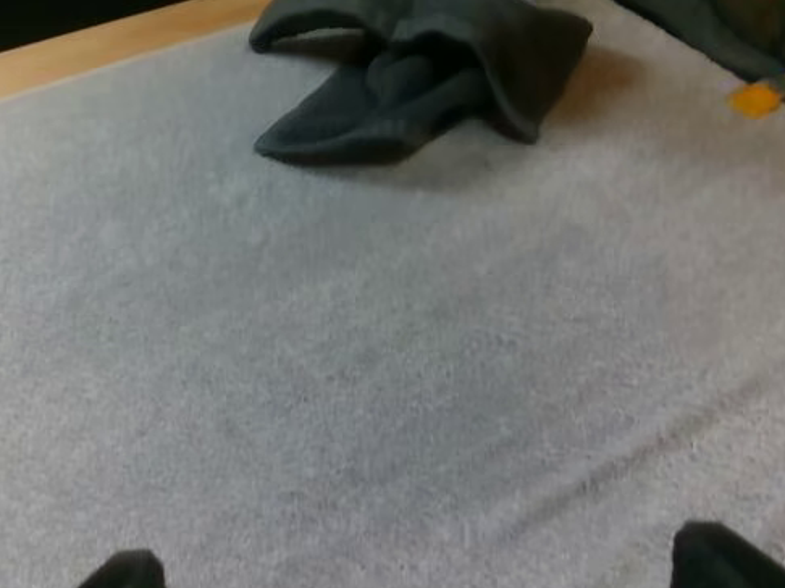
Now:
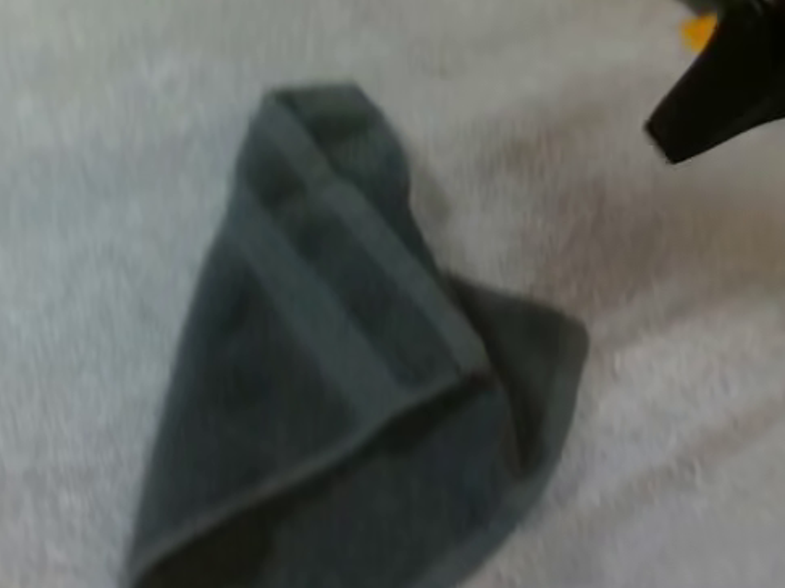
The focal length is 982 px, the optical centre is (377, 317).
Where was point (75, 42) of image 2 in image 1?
[152, 171]
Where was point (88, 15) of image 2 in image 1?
[163, 145]
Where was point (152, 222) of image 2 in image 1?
[231, 335]
